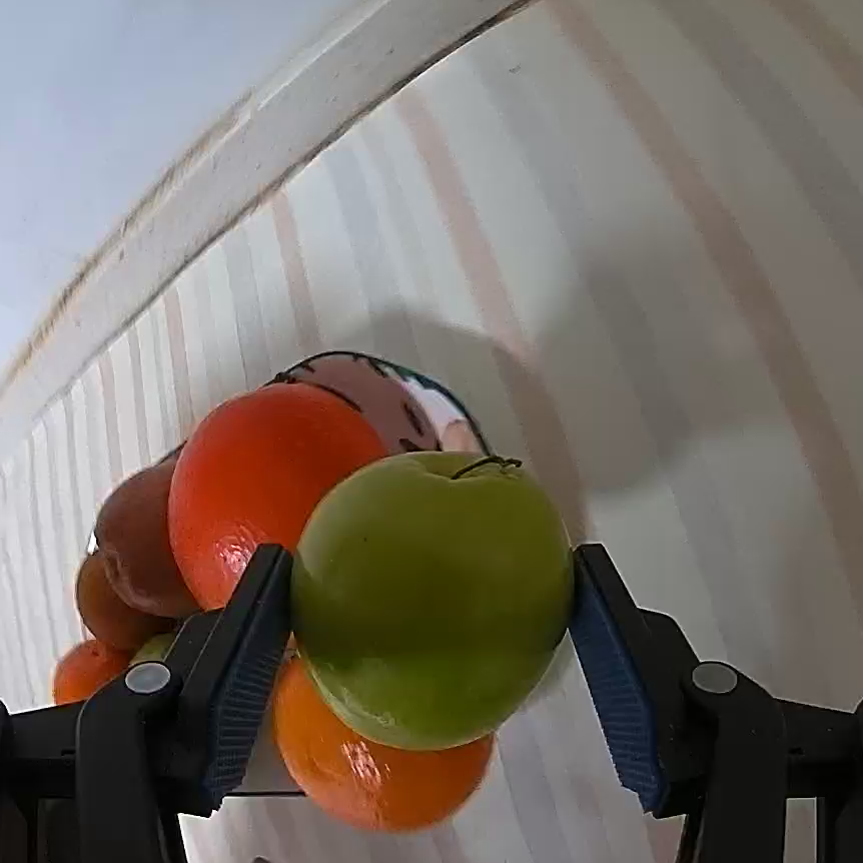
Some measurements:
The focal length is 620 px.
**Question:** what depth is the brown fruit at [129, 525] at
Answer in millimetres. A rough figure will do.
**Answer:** 212

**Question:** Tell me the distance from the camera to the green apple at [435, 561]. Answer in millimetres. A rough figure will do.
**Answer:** 96

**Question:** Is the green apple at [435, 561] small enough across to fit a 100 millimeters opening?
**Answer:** Yep.

